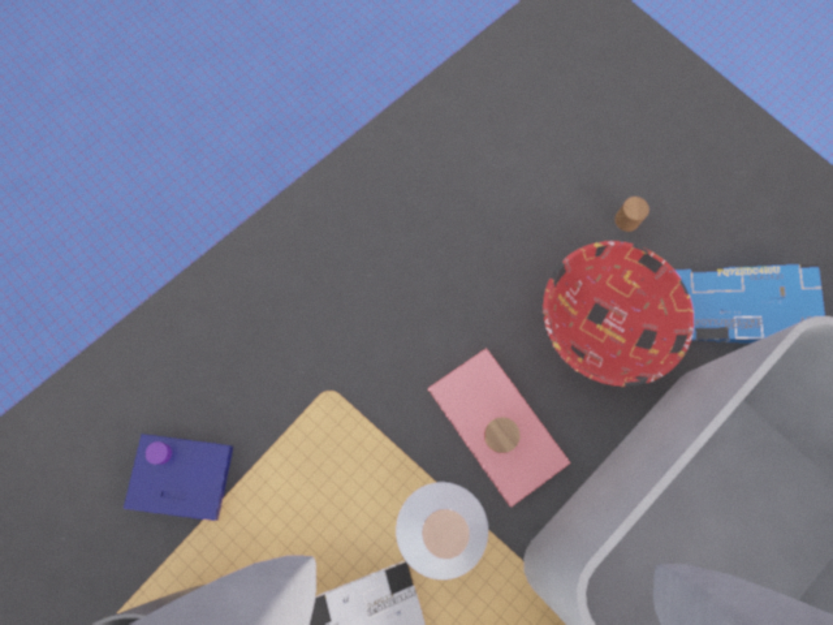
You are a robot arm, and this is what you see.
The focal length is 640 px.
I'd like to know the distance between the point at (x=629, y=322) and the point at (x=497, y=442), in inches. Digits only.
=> 6.9
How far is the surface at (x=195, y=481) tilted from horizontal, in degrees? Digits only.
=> 0
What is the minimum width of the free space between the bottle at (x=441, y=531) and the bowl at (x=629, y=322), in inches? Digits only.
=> 5.7
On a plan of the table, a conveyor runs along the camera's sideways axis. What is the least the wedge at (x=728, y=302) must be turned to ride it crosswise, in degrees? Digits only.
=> 88
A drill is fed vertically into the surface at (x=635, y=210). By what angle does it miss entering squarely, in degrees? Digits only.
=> 0
